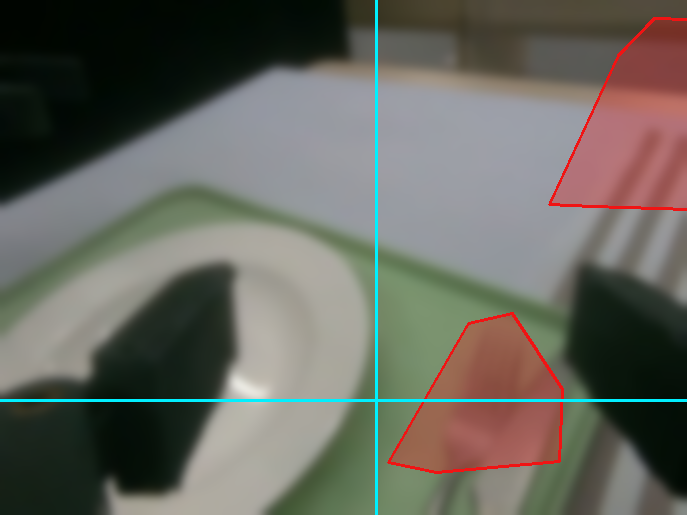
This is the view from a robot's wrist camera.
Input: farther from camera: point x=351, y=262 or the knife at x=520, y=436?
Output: point x=351, y=262
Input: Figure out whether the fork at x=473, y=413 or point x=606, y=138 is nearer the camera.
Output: the fork at x=473, y=413
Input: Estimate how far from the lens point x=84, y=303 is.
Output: approx. 11.2 inches
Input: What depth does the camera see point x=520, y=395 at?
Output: approx. 8.7 inches
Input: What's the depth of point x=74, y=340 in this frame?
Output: approx. 10.6 inches
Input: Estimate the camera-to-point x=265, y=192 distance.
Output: approx. 16.7 inches
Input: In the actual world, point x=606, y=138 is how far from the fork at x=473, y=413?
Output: approx. 11.7 inches
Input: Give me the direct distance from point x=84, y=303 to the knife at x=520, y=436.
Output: approx. 9.9 inches
